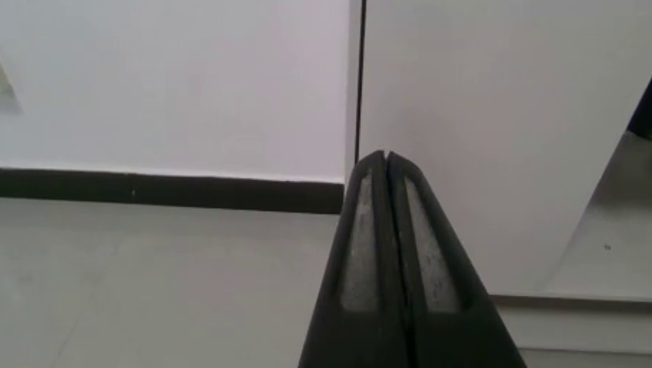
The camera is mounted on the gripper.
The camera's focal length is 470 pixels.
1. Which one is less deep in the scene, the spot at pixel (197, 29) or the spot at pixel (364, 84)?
spot at pixel (364, 84)
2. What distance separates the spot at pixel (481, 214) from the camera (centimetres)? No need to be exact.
51
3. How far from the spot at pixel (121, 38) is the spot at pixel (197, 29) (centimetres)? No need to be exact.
12
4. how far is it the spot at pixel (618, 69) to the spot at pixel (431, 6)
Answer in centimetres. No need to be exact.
18
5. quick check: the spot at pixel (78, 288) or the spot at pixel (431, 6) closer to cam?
spot at pixel (431, 6)
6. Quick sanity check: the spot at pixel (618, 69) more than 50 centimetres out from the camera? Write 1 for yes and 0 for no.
0
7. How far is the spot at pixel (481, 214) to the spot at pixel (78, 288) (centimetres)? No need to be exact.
67
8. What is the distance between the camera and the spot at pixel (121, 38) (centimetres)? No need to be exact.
71
